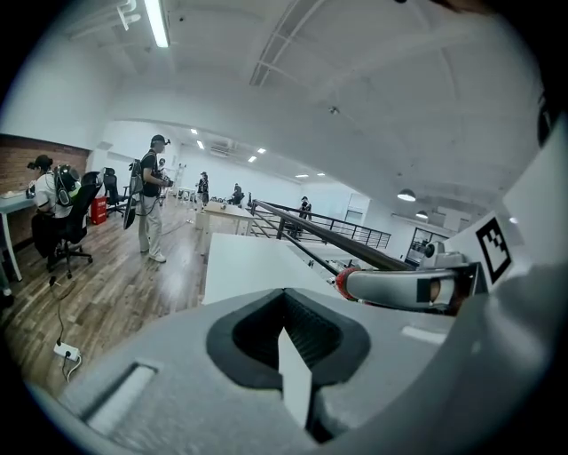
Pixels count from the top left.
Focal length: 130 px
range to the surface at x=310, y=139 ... 2.83 meters
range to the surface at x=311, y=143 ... 2.90 meters
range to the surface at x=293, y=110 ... 2.38 meters
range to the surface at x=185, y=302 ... 1.03 meters
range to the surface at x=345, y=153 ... 3.24 meters
